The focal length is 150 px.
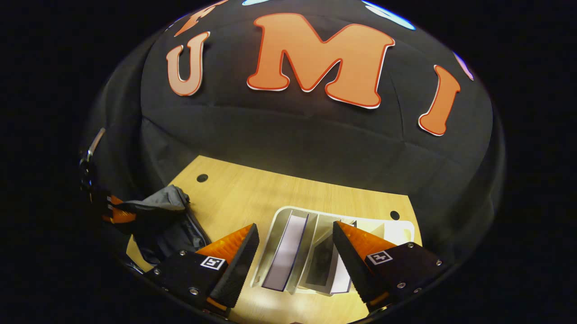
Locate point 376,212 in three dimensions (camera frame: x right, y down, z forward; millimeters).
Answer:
(340, 208, 467)

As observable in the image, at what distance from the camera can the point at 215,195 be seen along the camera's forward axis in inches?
19.41

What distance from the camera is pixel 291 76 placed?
0.302 m

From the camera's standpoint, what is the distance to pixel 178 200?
378 millimetres

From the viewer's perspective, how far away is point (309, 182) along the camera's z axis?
591 mm

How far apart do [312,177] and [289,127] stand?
27.0 centimetres

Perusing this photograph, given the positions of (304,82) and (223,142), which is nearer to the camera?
(304,82)

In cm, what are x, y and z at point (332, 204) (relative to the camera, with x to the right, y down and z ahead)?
(15.6, 16.5, 49.8)

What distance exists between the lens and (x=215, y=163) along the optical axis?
651 millimetres

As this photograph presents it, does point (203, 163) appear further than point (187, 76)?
Yes

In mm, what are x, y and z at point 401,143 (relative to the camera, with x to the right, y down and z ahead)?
(358, -78, 354)

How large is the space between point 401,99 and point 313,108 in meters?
0.256

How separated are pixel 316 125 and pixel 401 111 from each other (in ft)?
0.865

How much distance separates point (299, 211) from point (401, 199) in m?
0.566

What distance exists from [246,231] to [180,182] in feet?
1.951

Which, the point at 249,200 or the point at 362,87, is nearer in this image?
the point at 362,87

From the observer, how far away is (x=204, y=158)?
2.223 feet

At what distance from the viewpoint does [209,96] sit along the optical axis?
392mm

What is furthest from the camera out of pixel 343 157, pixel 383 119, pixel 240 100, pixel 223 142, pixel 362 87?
pixel 223 142

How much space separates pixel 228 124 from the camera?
475 millimetres

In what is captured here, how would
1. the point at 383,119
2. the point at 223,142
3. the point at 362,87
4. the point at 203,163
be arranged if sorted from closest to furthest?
the point at 362,87
the point at 383,119
the point at 223,142
the point at 203,163

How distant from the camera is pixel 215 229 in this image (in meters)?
0.377

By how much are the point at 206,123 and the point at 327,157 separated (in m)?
0.491
